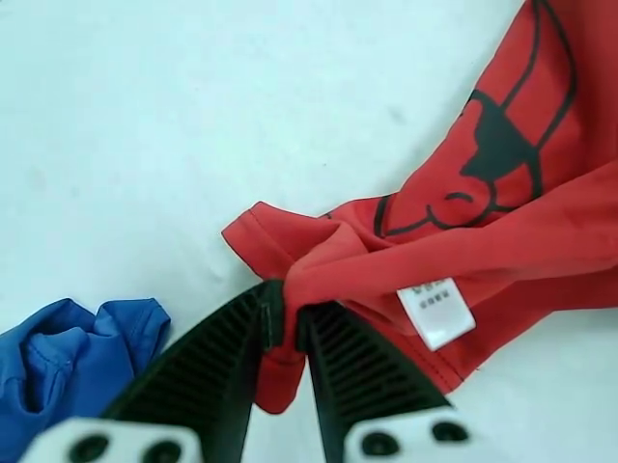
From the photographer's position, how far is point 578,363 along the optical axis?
0.580ft

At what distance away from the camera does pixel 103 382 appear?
0.739 feet

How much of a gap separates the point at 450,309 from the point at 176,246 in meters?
0.17

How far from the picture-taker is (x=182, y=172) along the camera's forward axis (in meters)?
0.26

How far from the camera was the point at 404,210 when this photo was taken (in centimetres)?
18.6

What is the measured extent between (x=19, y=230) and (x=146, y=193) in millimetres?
112

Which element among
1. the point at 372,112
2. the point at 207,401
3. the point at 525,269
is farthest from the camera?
the point at 372,112

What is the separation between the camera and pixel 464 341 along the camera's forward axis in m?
0.18

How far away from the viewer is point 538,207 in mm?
159

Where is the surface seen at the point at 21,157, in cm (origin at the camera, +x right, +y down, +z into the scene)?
(-20.7, -5.3, 31.6)

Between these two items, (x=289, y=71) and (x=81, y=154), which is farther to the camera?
(x=81, y=154)

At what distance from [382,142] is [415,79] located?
0.03 meters

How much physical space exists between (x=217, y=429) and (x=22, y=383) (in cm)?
16.7

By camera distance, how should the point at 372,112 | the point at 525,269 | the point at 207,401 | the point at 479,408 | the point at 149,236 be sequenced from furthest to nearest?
the point at 149,236 > the point at 372,112 > the point at 479,408 > the point at 525,269 > the point at 207,401

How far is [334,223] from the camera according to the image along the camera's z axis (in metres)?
0.18

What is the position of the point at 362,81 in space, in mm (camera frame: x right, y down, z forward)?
(28, -77, 225)

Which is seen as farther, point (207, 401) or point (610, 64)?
point (610, 64)

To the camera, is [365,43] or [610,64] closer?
[610,64]

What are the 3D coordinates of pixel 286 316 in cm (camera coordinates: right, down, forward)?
(-0.7, 2.6, 13.0)

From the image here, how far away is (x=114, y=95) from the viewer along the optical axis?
289 millimetres

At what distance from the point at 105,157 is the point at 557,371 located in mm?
278

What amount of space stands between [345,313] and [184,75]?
0.686 ft

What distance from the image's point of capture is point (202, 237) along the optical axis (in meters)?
0.25
